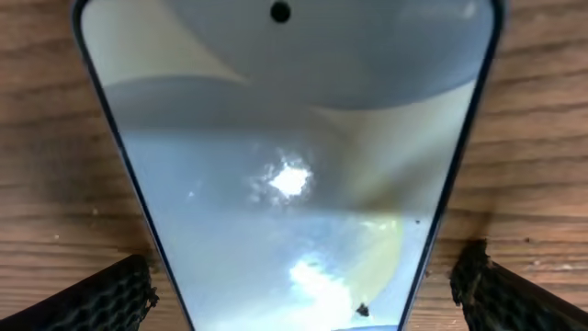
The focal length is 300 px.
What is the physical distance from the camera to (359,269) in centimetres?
9.1

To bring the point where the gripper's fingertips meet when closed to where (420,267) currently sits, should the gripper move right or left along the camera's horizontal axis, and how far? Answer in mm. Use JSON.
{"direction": "right", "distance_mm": 40}

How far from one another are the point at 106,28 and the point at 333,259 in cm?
7.8

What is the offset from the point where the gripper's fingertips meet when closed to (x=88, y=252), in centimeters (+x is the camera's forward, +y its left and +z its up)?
(0.1, 6.6, 0.6)

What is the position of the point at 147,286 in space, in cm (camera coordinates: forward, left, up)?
(9.6, 4.8, -3.9)

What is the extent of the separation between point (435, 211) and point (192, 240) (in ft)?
0.222

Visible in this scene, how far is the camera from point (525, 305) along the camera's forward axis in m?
0.064

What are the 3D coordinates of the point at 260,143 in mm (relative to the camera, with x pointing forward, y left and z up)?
(67, 8, 5)

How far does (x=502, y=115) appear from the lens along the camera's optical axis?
0.067 meters

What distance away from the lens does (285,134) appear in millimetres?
66

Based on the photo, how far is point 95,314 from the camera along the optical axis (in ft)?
0.244

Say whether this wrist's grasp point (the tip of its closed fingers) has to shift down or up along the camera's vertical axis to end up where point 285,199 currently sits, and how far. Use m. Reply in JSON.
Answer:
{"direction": "up", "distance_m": 0.025}

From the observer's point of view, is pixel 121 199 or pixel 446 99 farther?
pixel 121 199

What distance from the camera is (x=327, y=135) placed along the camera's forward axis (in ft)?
0.217

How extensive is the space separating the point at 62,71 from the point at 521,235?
12.7 centimetres

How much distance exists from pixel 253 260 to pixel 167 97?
0.172 ft

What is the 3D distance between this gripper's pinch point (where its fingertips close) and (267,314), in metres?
0.022

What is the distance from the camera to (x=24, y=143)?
74 mm

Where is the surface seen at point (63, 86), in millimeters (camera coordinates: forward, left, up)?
(66, 51, 18)

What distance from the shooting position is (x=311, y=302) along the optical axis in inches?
3.91

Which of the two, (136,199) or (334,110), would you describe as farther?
(136,199)

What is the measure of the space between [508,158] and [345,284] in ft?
0.190

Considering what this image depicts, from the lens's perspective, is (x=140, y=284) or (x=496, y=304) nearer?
(x=496, y=304)

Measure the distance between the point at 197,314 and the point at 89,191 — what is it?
5.6 cm

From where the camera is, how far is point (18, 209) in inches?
3.40
